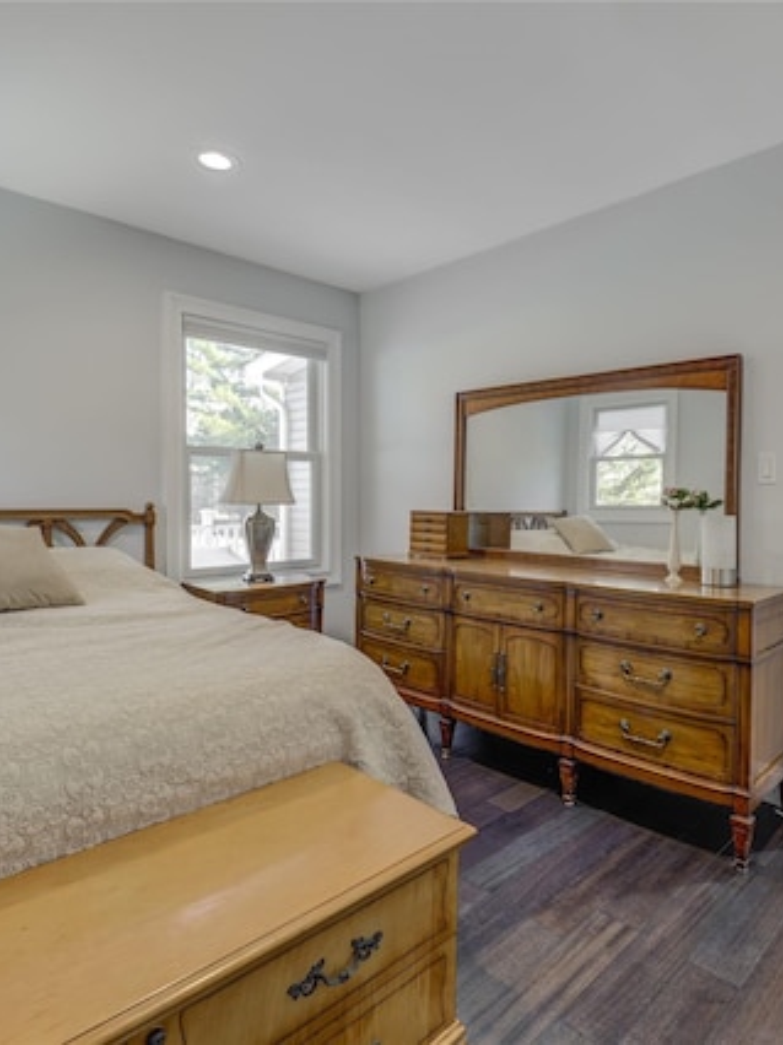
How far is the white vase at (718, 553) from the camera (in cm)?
244.3
